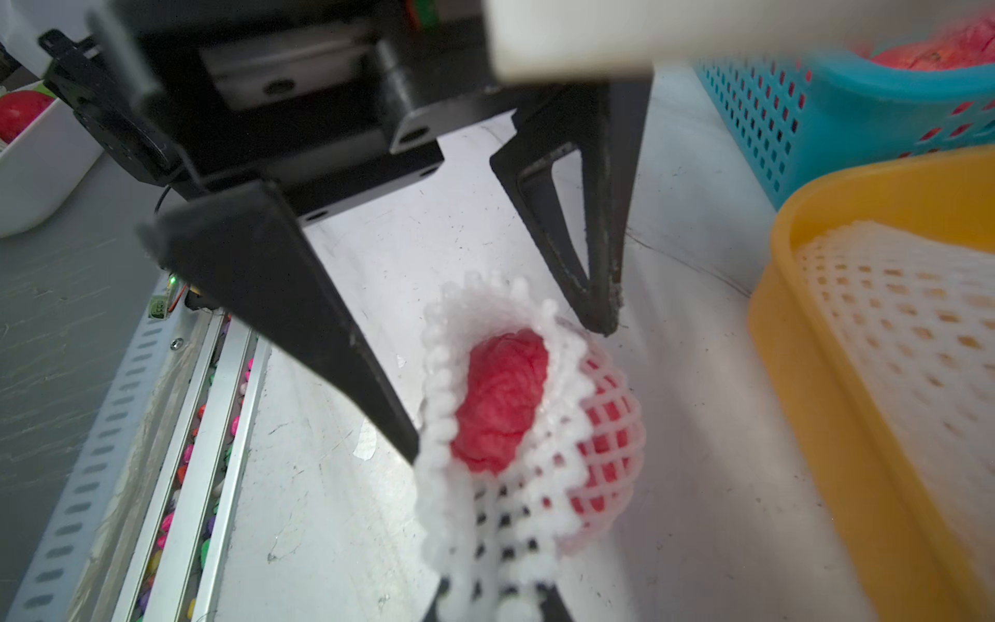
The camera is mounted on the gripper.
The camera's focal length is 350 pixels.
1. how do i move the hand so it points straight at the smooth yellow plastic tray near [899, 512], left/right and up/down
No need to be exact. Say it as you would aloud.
one hundred twenty-one millimetres right / ten millimetres down
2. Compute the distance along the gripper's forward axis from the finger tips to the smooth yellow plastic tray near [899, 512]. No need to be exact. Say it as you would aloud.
five millimetres
